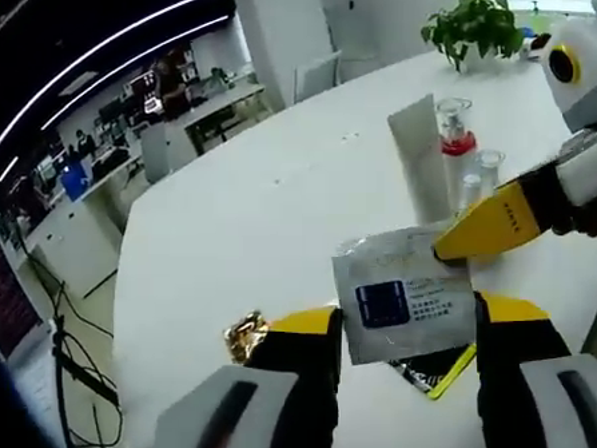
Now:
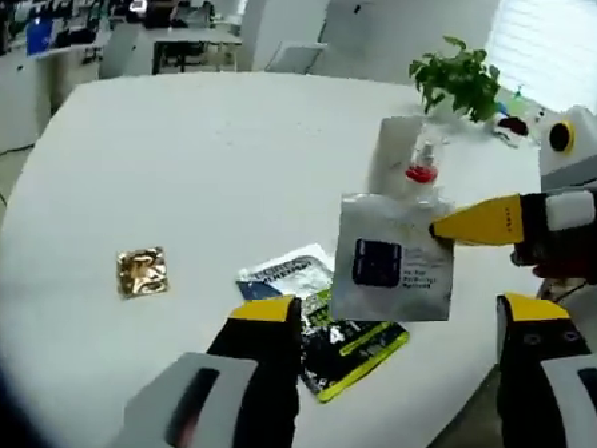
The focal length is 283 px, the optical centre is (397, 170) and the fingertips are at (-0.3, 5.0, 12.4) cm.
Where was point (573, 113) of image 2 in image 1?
[566, 32]
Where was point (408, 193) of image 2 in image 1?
[450, 172]
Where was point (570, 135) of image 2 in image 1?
[573, 61]
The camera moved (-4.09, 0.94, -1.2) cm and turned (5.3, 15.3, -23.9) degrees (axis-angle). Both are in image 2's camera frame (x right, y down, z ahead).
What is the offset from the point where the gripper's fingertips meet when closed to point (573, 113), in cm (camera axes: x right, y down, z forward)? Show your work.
In image 1: (566, 32)
Lens distortion: too large to triangulate
Estimated depth ≈ 19.6 cm
Right of the camera ≈ 14.4 cm
Down from the camera ≈ -4.7 cm
Offset = (right, down, depth) - fingertips = (14.4, -4.7, 19.6) - (-0.3, 5.0, 12.4) = (14.7, -9.7, 7.2) cm
Between the fingers? no
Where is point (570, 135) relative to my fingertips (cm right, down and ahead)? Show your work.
In image 1: (573, 61)
Lens distortion: too large to triangulate
Estimated depth ≈ 19.5 cm
Right of the camera ≈ 13.9 cm
Down from the camera ≈ -2.8 cm
Offset = (right, down, depth) - fingertips = (13.9, -2.8, 19.5) - (-0.3, 5.0, 12.4) = (14.2, -7.8, 7.1) cm
Between the fingers? no
